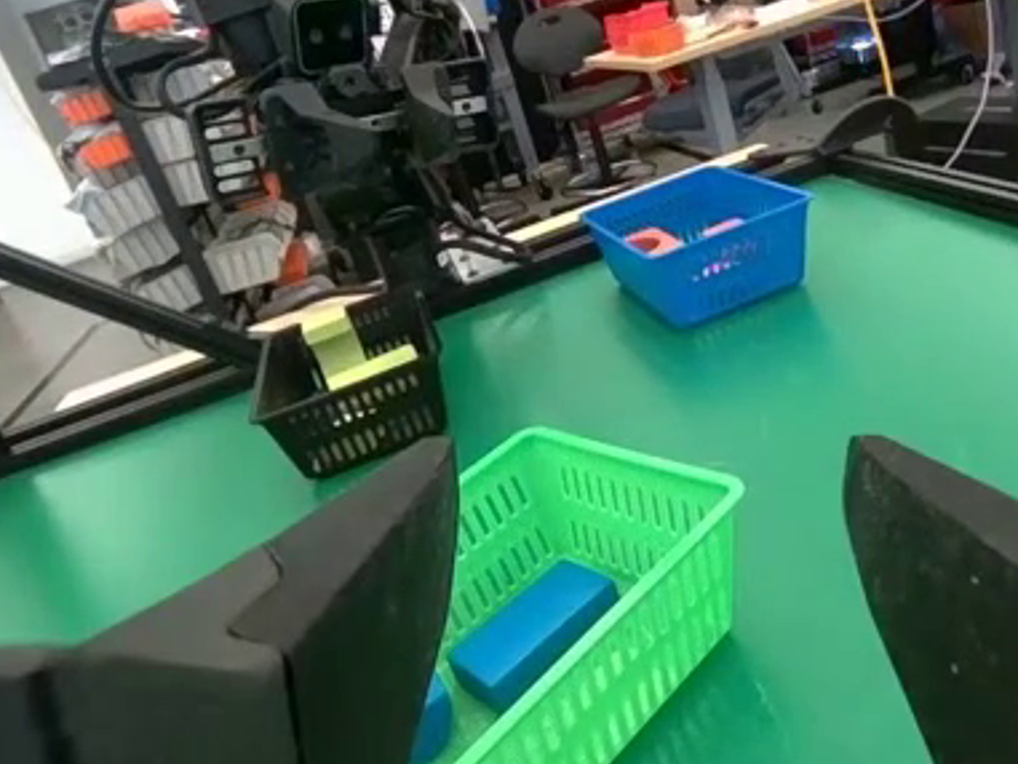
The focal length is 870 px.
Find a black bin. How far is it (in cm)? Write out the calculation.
Position in the image: (351, 426)
Opposite edges: (255, 422), (438, 353)
Size in pixels = sqrt((438 - 255)**2 + (422 - 353)**2) = 196 px
Actual size ~ 10.2 cm
Distance from the camera = focal length * actual size / size in pixels = 870 * 10.2 / 196 = 45.3 cm
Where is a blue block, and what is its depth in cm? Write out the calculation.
Position in the image: (503, 655)
Opposite edges: (468, 690), (592, 572)
Size in pixels = sqrt((592 - 468)**2 + (690 - 572)**2) = 171 px
Actual size ~ 5.8 cm
Distance from the camera = focal length * actual size / size in pixels = 870 * 5.8 / 171 = 29.5 cm
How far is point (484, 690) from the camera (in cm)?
28.1
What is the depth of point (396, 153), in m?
0.53
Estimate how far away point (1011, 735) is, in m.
0.07
